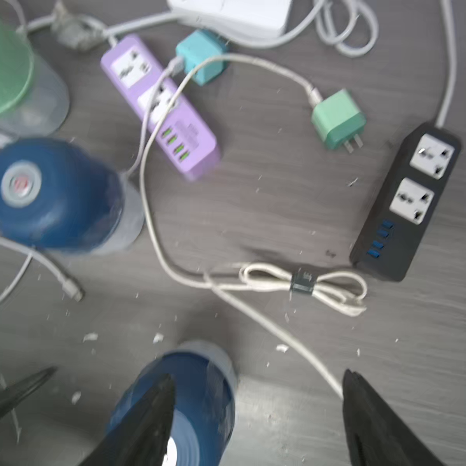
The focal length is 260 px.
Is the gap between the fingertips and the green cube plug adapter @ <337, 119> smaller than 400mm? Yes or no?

yes

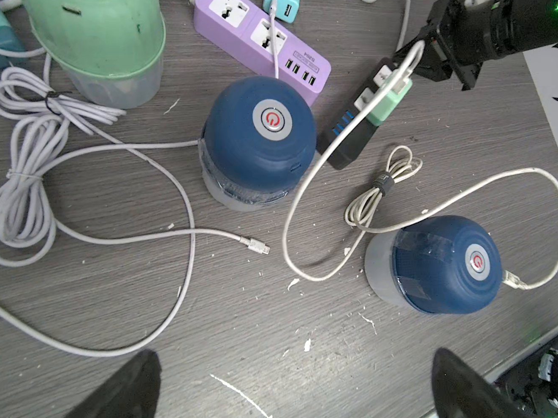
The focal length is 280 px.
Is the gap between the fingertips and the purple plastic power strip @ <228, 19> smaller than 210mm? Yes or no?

no

